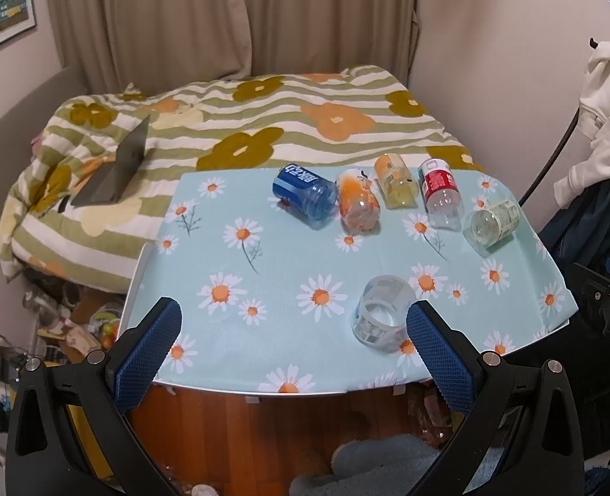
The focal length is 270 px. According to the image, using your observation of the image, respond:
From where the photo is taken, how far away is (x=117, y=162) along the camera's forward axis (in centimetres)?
60.0

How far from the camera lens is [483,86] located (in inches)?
29.33

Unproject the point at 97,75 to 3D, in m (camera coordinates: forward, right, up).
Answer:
(0.996, -1.279, 1.025)

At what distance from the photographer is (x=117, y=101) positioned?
1.07 metres

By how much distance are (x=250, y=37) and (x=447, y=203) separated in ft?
4.20

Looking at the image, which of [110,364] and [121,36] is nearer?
[110,364]

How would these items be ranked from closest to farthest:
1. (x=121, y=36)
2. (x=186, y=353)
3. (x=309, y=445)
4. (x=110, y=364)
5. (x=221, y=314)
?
(x=110, y=364)
(x=186, y=353)
(x=221, y=314)
(x=309, y=445)
(x=121, y=36)

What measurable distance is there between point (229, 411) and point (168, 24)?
1.88m

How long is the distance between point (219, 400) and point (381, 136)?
1163 mm

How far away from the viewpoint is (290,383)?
27.5 centimetres

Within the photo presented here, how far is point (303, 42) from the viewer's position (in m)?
1.19

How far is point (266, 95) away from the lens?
1051 mm

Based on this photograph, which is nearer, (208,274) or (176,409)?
(208,274)

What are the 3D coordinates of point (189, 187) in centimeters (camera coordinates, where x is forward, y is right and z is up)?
(46.1, -21.7, 11.1)

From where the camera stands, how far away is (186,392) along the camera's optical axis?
883 millimetres

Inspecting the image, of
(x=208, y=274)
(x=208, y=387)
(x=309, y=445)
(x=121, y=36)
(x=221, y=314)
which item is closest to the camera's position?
(x=208, y=387)

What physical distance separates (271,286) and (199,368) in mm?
144

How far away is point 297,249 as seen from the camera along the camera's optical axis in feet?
1.27

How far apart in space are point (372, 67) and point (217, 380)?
157.2 cm

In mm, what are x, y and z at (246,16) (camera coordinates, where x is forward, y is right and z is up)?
(919, -279, 1129)

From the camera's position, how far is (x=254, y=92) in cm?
109.8

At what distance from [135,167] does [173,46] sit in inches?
34.21

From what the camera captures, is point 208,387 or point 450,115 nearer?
point 208,387
